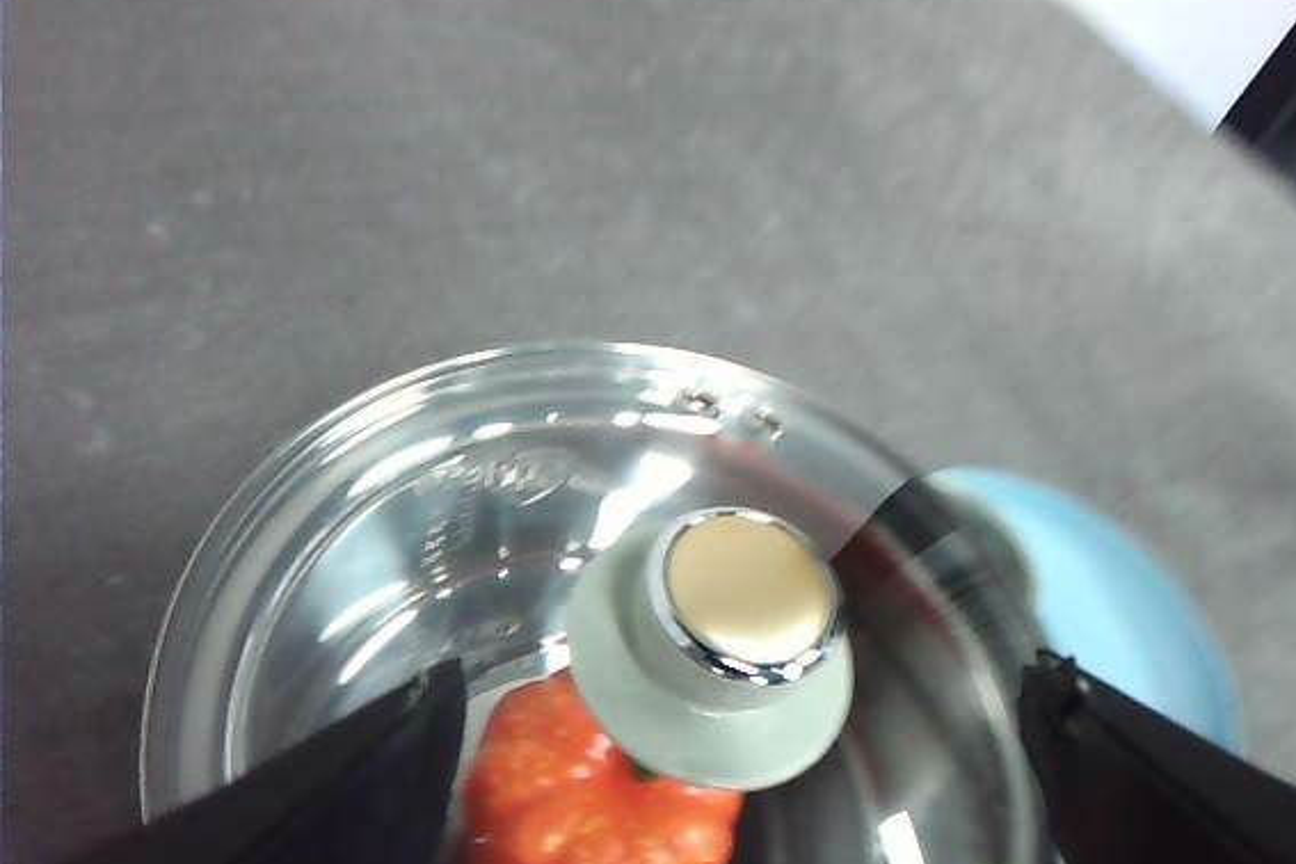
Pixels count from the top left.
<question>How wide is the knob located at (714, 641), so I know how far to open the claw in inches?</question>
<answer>1.7</answer>
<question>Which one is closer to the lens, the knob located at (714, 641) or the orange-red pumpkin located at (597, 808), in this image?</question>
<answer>knob</answer>
